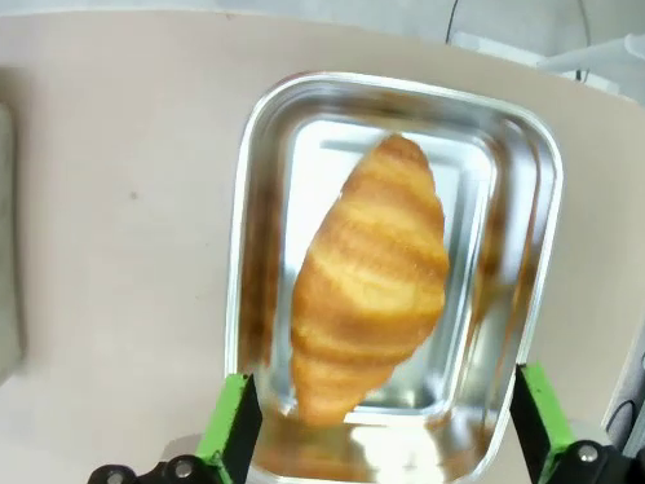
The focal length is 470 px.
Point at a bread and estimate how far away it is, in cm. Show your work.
Location: (367, 298)
Opposite edges: (306, 256), (436, 320)
Span in the image = √((436 - 306)² + (320 - 256)²) = 145 px
Actual span ≈ 6.4 cm
Depth = focal length × actual span / span in the image = 470 × 6.4 / 145 = 20.7 cm
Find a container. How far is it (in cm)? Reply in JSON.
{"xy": [425, 434], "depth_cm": 24.7}
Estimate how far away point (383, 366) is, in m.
0.210
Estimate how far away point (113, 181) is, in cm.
21.6
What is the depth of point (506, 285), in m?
0.213
